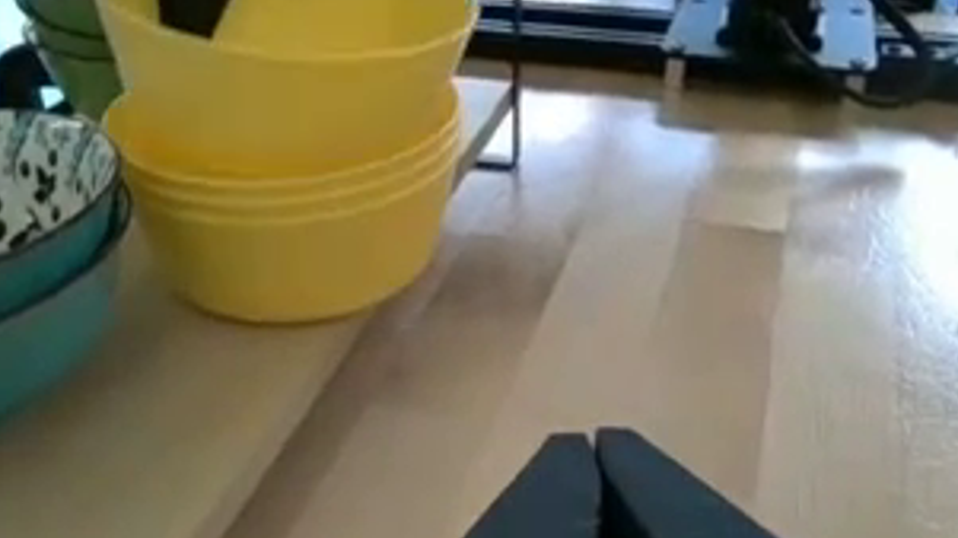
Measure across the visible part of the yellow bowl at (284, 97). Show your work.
True size ~ 10.2 cm
Edges: (112, 52), (463, 52)
Size in pixels = 463 - 112 = 351 px
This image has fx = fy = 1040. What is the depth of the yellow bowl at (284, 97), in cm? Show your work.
Distance = focal length * true size / size in pixels = 1040 * 10.2 / 351 = 30.2 cm
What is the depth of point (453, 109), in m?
0.331
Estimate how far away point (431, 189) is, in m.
0.328
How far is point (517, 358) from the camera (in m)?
0.407
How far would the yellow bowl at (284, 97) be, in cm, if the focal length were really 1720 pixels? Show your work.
Distance = focal length * true size / size in pixels = 1720 * 10.2 / 351 = 50.0 cm
